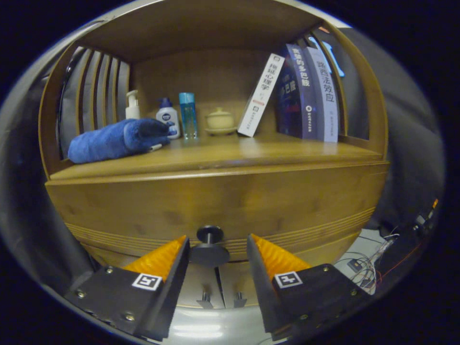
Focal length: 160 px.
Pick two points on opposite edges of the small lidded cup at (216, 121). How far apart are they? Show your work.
Actual span ≈ 6.8 cm
Endpoints: (206, 121), (234, 121)
Span in the image = 234 − 206 = 28 px
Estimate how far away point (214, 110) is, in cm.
43.9
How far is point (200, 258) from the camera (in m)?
0.120
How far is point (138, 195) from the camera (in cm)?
14.0
